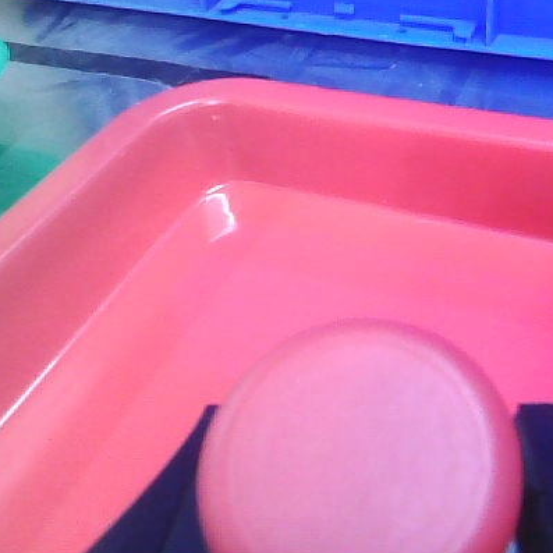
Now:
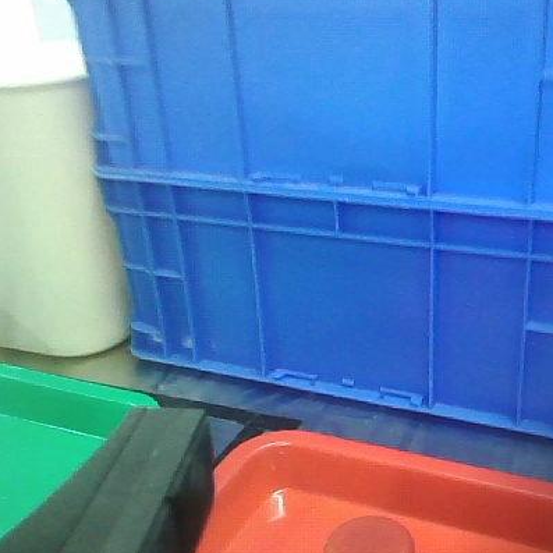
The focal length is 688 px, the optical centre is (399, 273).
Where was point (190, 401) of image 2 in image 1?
[90, 55]
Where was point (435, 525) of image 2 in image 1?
[505, 237]
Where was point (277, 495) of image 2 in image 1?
[216, 193]
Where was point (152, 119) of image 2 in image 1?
out of view
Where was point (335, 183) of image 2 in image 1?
out of view
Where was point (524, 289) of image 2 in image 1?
out of view
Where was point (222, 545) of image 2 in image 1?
[108, 281]
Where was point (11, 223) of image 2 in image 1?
out of view
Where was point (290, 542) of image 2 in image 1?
[237, 273]
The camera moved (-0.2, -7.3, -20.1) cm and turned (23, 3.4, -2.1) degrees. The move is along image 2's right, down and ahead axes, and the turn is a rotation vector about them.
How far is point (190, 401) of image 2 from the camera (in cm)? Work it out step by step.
In image 1: (90, 55)
Lens distortion: small
Without the rotation = (90, 55) rotated by (-23, -3.4, 2.1) degrees = (58, 325)
Disparity in x = 58 - 190 = -132 px
Pixels from centre = 58 - 399 = -341 px
Depth = (focal length * move right - pixels from centre * move ahead) / disparity = (688 * (-0.2) - (-341) * (-20.1)) / (-132) = (-137.6 - 6854.1) / (-132) = -6991.7 / (-132) = 53.0 cm
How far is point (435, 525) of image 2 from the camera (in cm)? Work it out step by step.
In image 1: (505, 237)
Lens distortion: small
Without the rotation = (505, 237) rotated by (-23, -3.4, 2.1) degrees = (464, 526)
Disparity in x = 464 - 435 = 29 px
Pixels from centre = 464 - 399 = 65 px
Depth = (focal length * move right - pixels from centre * move ahead) / disparity = (688 * (-0.2) - 65 * (-20.1)) / 29 = (-137.6 - (-1306.5)) / 29 = 1168.9 / 29 = 40.3 cm
